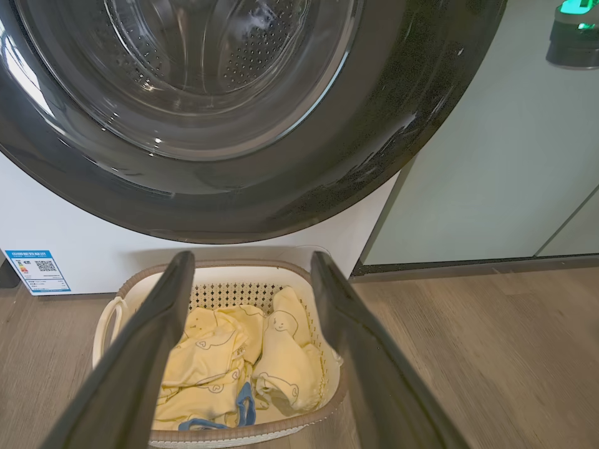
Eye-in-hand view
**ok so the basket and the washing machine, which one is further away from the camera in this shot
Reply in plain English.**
That's the basket.

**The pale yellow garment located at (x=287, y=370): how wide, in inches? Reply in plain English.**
roughly 2.9in

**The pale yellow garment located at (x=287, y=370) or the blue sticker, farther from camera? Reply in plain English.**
the blue sticker

